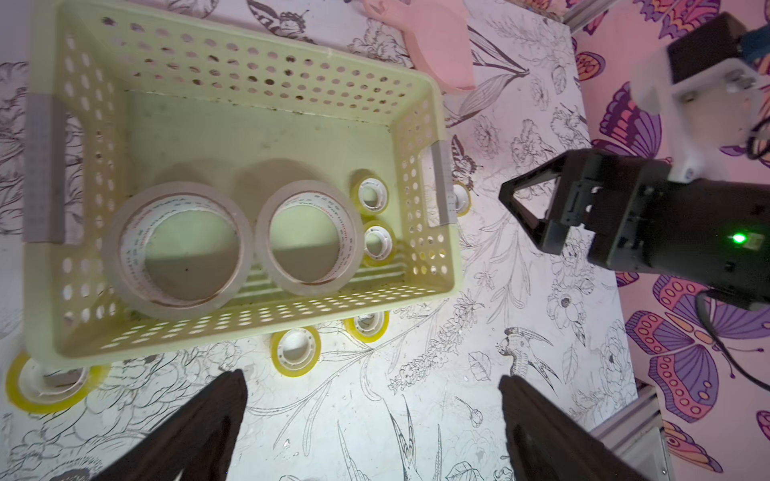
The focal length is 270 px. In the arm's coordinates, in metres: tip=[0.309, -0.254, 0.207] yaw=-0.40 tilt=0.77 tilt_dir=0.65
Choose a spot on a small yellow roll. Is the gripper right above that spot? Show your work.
Small yellow roll: pixel (295, 344)
Spot straight below the gripper: (288, 323)
Offset right in the picture ≈ 0.007 m
Offset up in the picture ≈ -0.019 m
Picture right, in the arm's axes = (cos(yaw), sin(yaw)) = (cos(-0.40), sin(-0.40)) = (0.921, -0.389)
Picture up, in the arm's axes = (-sin(yaw), cos(yaw)) = (0.389, 0.921)
Move = offset right · picture right + offset up · picture up = 0.007 · (0.921, -0.389) + (-0.019) · (0.389, 0.921) = (-0.001, -0.020) m
Goal = tip + move = (0.309, -0.254) + (-0.001, -0.020) = (0.308, -0.274) m
Length of the move = √((-0.001)² + (-0.020)²) = 0.02002 m
Lined up (within 0.02 m)? 0.02002 ≥ 0.02, so no
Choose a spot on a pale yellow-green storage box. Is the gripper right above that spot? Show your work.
Pale yellow-green storage box: pixel (193, 99)
Spot straight below the gripper: (288, 323)
Offset right in the picture ≈ -0.097 m
Offset up in the picture ≈ 0.201 m
Picture right, in the arm's axes = (cos(yaw), sin(yaw)) = (cos(-0.40), sin(-0.40)) = (0.921, -0.389)
Picture up, in the arm's axes = (-sin(yaw), cos(yaw)) = (0.389, 0.921)
Move = offset right · picture right + offset up · picture up = -0.097 · (0.921, -0.389) + 0.201 · (0.389, 0.921) = (-0.011, 0.223) m
Goal = tip + move = (0.309, -0.254) + (-0.011, 0.223) = (0.298, -0.031) m
Length of the move = √((-0.011)² + 0.223²) = 0.223 m
Lined up (within 0.02 m)? 0.223 ≥ 0.02, so no
